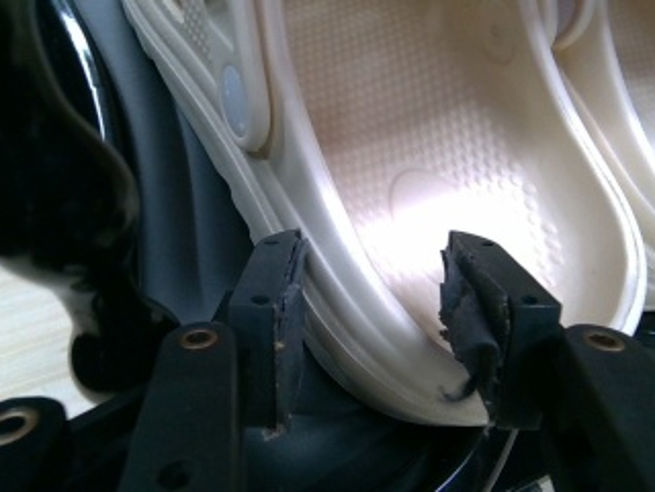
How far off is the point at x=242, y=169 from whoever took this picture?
12.7 centimetres
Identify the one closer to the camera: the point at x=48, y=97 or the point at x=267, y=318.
the point at x=48, y=97
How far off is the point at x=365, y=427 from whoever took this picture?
13.0 centimetres
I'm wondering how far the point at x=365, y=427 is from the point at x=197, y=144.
11.0 centimetres
